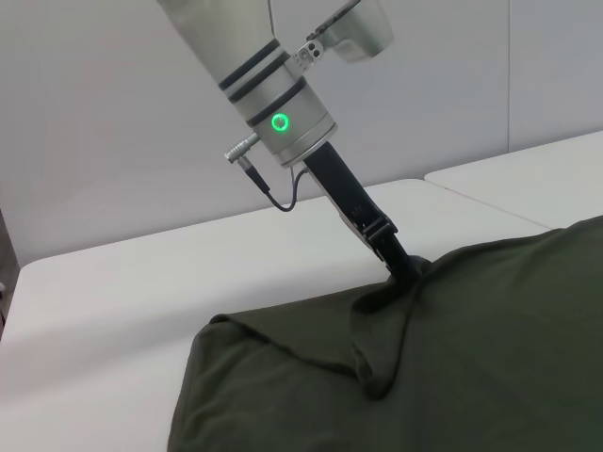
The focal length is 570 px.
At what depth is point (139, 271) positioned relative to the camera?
69.7cm

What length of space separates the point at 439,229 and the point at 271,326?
29.3 cm

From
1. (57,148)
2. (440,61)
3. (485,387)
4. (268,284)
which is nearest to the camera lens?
(485,387)

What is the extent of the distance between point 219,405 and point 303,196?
0.521m

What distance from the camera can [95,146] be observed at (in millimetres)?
768

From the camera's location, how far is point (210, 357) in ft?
1.549

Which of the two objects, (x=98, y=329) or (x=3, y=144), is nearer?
(x=98, y=329)

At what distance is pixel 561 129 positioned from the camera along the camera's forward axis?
1.026m

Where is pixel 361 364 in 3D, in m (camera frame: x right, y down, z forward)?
(0.041, 0.105, 0.434)

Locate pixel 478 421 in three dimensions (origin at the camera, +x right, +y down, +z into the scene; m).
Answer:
(0.109, 0.124, 0.368)

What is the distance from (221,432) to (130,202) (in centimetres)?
50.2

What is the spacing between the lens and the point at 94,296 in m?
0.642

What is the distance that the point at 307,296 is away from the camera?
0.582 meters

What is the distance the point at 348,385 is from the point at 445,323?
0.114 m

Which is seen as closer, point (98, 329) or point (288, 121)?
point (288, 121)

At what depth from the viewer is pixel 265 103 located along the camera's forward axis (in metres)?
0.453

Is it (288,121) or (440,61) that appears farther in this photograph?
(440,61)

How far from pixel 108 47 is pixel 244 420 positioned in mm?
540

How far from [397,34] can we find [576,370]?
0.601 metres

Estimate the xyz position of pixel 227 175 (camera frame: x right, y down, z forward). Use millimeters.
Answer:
(-119, -76, 843)

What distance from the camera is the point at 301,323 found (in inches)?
19.96

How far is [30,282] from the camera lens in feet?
2.310

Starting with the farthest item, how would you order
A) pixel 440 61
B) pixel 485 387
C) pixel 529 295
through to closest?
1. pixel 440 61
2. pixel 529 295
3. pixel 485 387
